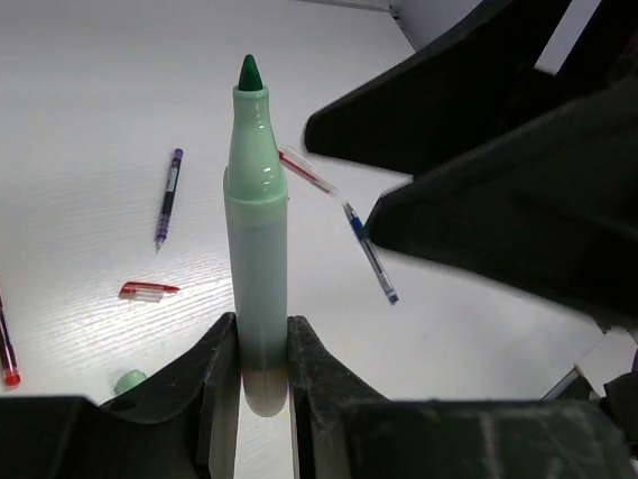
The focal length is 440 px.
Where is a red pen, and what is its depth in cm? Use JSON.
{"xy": [11, 372], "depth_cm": 30.6}
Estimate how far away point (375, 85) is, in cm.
14.7
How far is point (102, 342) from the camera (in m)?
0.349
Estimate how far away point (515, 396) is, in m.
0.547
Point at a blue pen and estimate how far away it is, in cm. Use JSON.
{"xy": [354, 221], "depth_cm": 54.1}
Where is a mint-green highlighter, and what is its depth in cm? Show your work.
Location: (255, 184)
Opposite edges: (229, 237), (286, 233)
Size in the image = sqrt((286 - 229)^2 + (237 - 233)^2) = 57 px
Physical size: about 1.3 cm
Distance from the camera = focal length * physical size / size in the image = 440 * 1.3 / 57 = 10.0 cm
